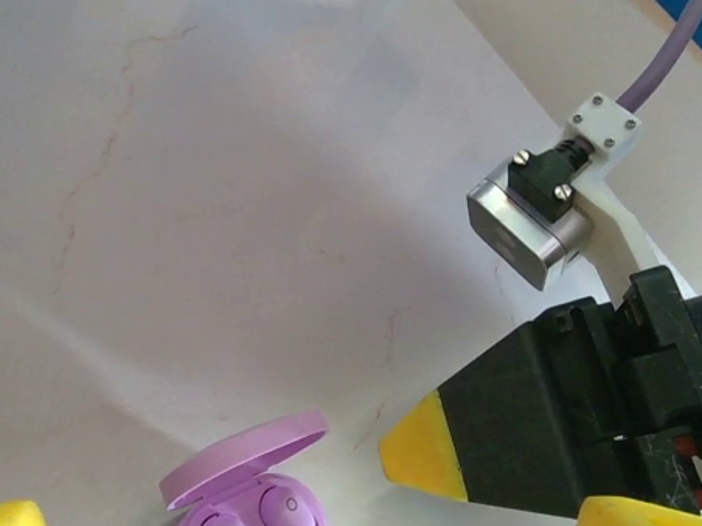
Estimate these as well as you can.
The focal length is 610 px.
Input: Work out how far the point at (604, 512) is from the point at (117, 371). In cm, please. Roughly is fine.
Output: 18 centimetres
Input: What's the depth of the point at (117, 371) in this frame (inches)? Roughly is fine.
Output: 9 inches
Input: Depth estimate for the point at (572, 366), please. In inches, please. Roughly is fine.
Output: 8 inches
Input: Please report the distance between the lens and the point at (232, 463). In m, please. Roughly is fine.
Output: 0.17 metres
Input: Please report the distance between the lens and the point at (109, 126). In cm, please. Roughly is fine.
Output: 29 centimetres
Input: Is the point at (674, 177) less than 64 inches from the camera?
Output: Yes
